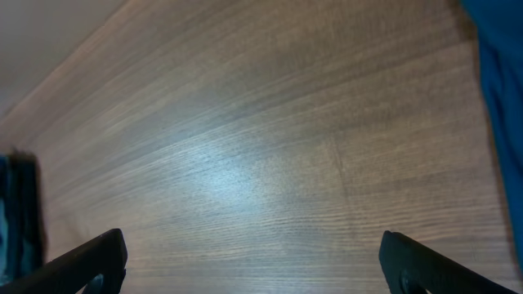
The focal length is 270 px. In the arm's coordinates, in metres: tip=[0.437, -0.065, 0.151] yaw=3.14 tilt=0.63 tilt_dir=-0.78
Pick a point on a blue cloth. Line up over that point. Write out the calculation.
Blue cloth: pixel (496, 15)
Going straight down, the gripper lands at: (343, 185)
Gap right in the picture ~ 0.102 m
Gap up in the picture ~ 0.122 m
Picture right, in the arm's axes = (cos(yaw), sin(yaw)) = (cos(3.14), sin(3.14)) = (-1.000, 0.002)
Picture up, in the arm's axes = (-sin(yaw), cos(yaw)) = (-0.002, -1.000)
Move = gap right * picture right + gap up * picture up = 0.102 * (-1.000, 0.002) + 0.122 * (-0.002, -1.000) = (-0.102, -0.122) m
Target = tip + move = (0.437, -0.065) + (-0.102, -0.122) = (0.335, -0.187) m
Distance to move = sqrt((-0.102)**2 + (-0.122)**2) = 0.159 m
Lined up before moving (within 0.02 m)? 0.159 >= 0.02, so no
